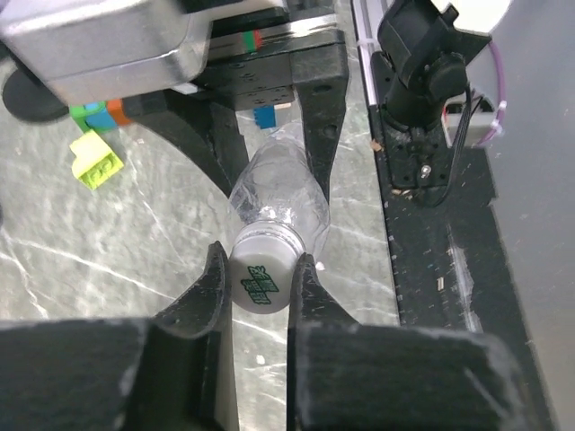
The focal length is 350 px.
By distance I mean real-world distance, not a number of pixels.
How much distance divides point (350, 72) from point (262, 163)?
33.2 centimetres

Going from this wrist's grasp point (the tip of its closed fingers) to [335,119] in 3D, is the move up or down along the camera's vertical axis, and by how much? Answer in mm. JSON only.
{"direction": "up", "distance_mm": 61}

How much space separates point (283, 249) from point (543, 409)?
318mm

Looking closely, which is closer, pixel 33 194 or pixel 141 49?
pixel 141 49

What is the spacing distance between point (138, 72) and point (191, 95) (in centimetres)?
7.3

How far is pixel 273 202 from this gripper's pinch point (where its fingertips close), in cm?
3.0

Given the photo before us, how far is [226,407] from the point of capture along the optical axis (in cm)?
6.2

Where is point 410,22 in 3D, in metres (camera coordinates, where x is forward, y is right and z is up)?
(0.299, 0.106, 0.168)

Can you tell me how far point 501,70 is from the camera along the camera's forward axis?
1.455ft

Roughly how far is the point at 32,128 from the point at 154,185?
0.621 ft

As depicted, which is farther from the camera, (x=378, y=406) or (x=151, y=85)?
(x=151, y=85)

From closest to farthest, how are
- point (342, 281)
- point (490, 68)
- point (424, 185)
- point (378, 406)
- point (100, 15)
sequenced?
point (378, 406) → point (100, 15) → point (342, 281) → point (424, 185) → point (490, 68)

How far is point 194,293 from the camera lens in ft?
0.310

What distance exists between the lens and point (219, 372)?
0.052 m

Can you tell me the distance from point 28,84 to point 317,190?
46.9cm

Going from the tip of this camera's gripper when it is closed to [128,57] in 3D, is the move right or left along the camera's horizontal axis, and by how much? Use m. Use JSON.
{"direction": "left", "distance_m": 0.031}

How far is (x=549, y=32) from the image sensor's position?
468 millimetres

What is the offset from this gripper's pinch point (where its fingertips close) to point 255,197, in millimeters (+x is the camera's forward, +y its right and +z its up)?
(22, -9, 28)

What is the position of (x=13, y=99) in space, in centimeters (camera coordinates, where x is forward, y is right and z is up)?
(44.2, -34.6, 15.1)

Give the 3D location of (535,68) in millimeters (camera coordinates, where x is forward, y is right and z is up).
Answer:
(445, 320, 191)

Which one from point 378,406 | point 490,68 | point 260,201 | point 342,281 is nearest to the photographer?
point 378,406

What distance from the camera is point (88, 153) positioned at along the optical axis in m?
0.386

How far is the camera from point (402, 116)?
39.5 cm

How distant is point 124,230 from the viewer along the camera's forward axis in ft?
1.258

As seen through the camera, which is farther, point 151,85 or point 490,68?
point 490,68

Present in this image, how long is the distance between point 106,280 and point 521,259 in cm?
42.6

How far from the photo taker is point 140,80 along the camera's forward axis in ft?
0.288
